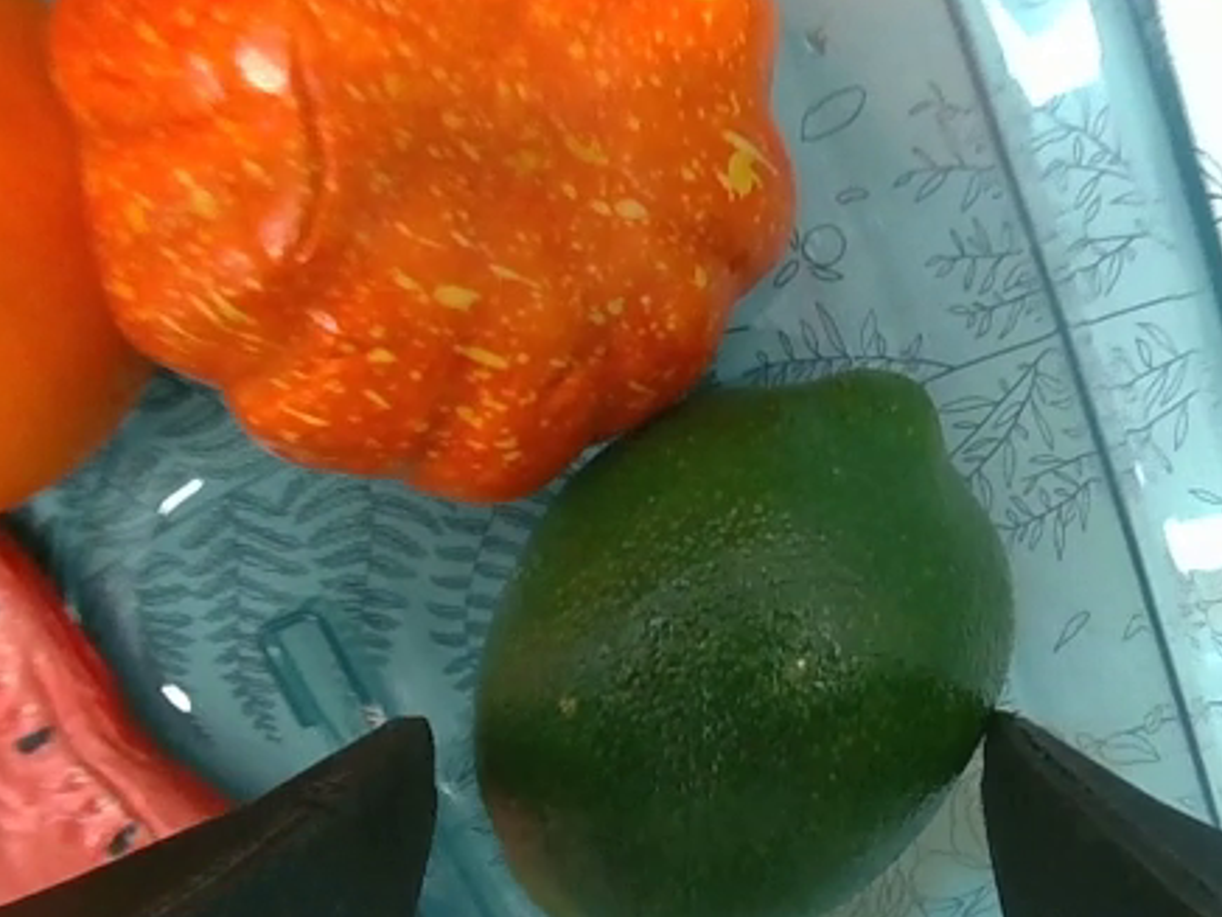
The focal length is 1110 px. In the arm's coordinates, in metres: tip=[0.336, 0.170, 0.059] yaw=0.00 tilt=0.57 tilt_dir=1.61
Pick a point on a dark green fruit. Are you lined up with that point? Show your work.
Dark green fruit: at (746, 663)
Going straight down, the gripper lands at: (708, 745)
Error right in the picture ~ 0.005 m
Error up in the picture ~ 0.021 m
Picture right, in the arm's axes = (cos(yaw), sin(yaw)) = (cos(0.00), sin(0.00)) = (1.000, 0.000)
Picture up, in the arm's axes = (-sin(yaw), cos(yaw)) = (0.000, 1.000)
Move = error right * picture right + error up * picture up = 0.005 * (1.000, 0.000) + 0.021 * (0.000, 1.000) = (0.005, 0.021) m
Target = tip + move = (0.336, 0.170) + (0.005, 0.021) = (0.341, 0.191) m
Length of the move = sqrt(0.005**2 + 0.021**2) = 0.022 m
Lined up (within 0.02 m)? 0.022 >= 0.02, so no
